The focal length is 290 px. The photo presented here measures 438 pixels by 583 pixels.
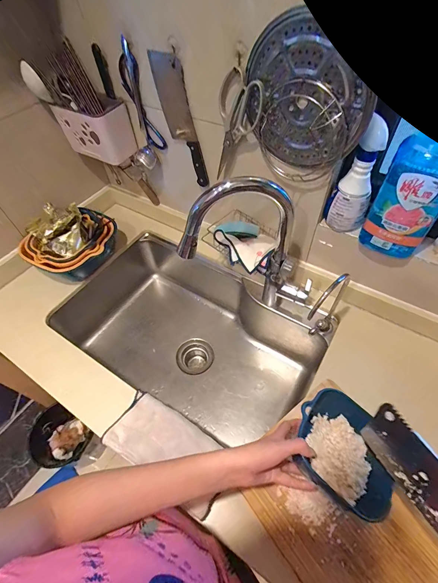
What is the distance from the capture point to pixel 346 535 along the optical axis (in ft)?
1.498

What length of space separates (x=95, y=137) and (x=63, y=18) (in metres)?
0.239

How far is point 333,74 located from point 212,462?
1.944 ft

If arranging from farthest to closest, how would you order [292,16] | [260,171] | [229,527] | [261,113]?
[260,171]
[261,113]
[229,527]
[292,16]

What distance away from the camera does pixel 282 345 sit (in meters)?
0.857

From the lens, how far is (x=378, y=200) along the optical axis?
532 mm

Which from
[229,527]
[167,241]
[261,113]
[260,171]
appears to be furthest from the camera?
[167,241]

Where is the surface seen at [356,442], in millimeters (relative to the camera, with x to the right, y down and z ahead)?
(224, 246, 465)

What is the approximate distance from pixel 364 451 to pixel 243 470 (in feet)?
0.769

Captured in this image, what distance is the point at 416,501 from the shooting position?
0.367 metres

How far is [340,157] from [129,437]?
66.3cm

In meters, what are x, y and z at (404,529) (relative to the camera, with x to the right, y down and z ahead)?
(0.294, 0.378, 0.452)

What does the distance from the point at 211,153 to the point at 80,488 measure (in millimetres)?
662

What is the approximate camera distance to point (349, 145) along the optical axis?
1.611ft

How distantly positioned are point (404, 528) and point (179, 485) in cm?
38.1

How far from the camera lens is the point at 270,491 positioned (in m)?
0.494

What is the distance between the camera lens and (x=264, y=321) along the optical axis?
858 mm

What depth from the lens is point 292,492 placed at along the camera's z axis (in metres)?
0.485

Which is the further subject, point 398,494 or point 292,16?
point 398,494

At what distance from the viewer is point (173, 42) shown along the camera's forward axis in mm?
543

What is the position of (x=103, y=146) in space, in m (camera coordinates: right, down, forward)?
(-0.332, -0.419, 0.821)

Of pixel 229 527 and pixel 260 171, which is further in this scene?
pixel 260 171

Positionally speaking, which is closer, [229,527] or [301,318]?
[229,527]
